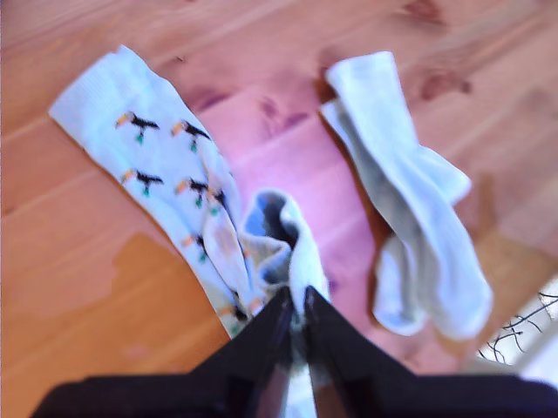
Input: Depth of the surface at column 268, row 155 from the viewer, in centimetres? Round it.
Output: 34 centimetres.
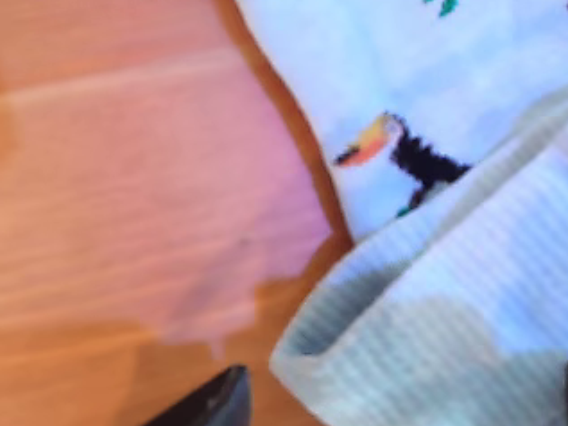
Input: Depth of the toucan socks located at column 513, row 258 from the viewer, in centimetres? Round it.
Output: 13 centimetres.
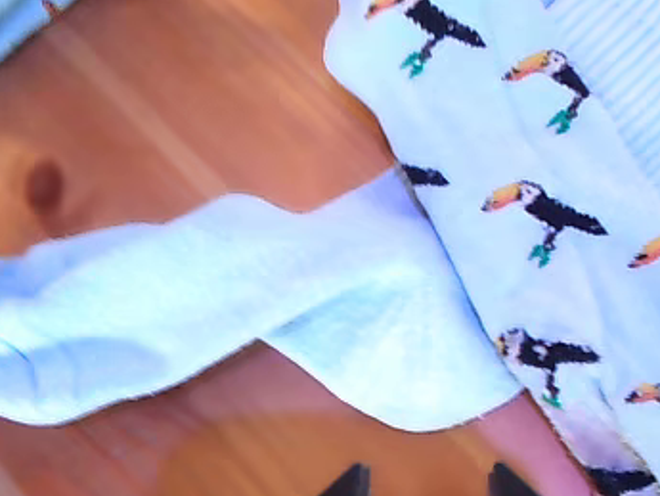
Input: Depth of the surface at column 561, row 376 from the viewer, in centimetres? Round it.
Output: 19 centimetres.
